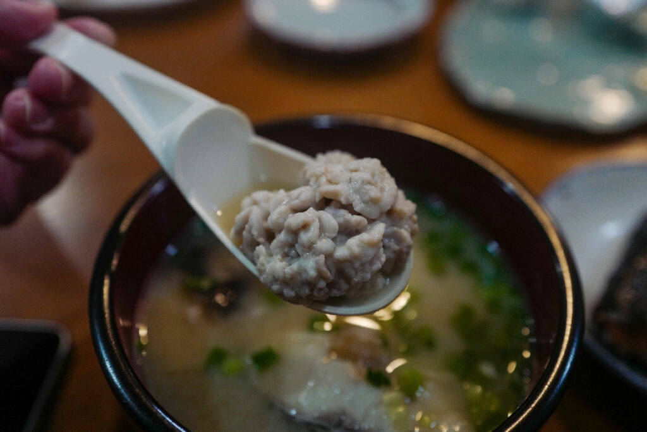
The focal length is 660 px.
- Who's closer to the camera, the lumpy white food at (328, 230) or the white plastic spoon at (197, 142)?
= lumpy white food
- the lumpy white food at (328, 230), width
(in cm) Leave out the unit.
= 4.5
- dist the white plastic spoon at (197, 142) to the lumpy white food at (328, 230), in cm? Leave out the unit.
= 5.3
